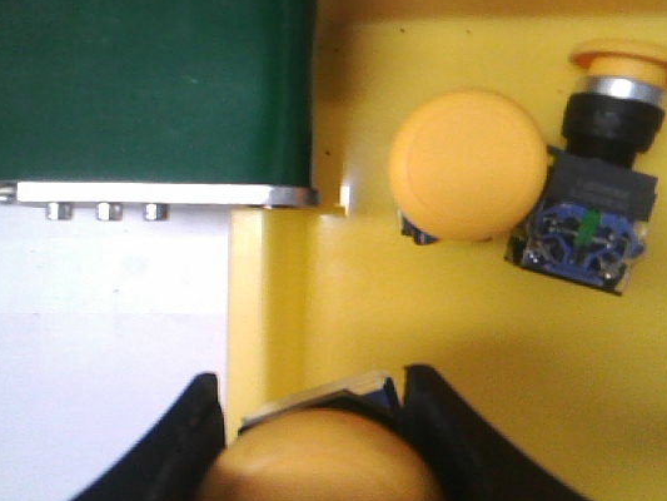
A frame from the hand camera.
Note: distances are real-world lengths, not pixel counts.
Distance (point <429, 128>, point <478, 113>) ... 12 mm
point <78, 177> range from camera ... 164 mm
point <494, 6> distance from viewpoint ... 214 mm
point <295, 118> camera depth ... 163 mm
depth to point <551, 26> ... 220 mm
measured depth of point <478, 113> ... 148 mm
point <295, 118>–point <78, 177> distance ... 61 mm
